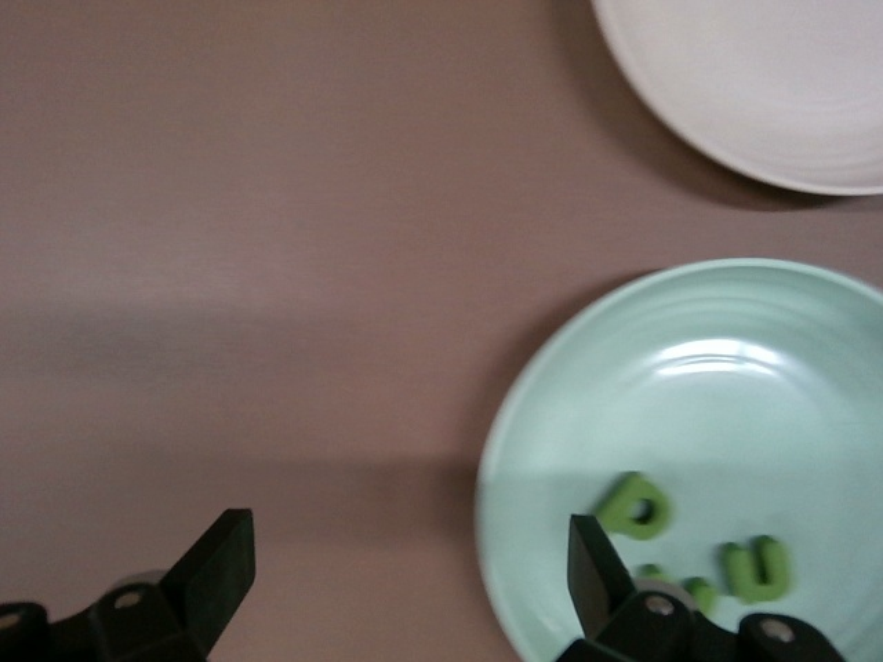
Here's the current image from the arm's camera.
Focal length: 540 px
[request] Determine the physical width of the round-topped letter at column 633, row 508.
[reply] 2.6 centimetres
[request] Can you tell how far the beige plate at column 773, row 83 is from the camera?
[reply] 21.7 centimetres
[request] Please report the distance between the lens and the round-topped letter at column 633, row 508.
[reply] 22.0 centimetres
